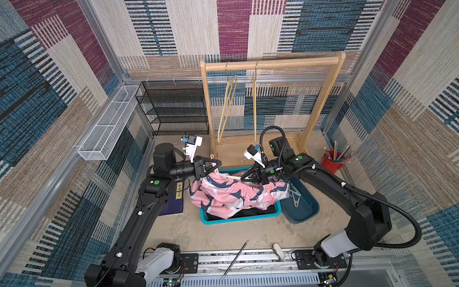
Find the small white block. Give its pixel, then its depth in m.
(279, 252), 0.754 m
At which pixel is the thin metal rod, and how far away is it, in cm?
(243, 247), 79.0 cm
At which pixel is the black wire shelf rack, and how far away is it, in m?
(172, 107), 1.116 m
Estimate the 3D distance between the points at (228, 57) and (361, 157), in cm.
84.1
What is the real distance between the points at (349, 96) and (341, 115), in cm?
12.8
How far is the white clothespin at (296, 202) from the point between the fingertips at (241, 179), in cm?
36.2
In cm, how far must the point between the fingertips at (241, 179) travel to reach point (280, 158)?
18.5
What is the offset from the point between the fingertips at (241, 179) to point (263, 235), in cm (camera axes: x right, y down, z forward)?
10.4, 27.2, 9.7
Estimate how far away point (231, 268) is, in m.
0.740
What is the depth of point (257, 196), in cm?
72.1
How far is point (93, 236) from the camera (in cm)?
74.1
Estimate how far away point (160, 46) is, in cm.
83.2
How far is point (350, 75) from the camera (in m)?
0.951
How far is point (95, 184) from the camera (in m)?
0.759
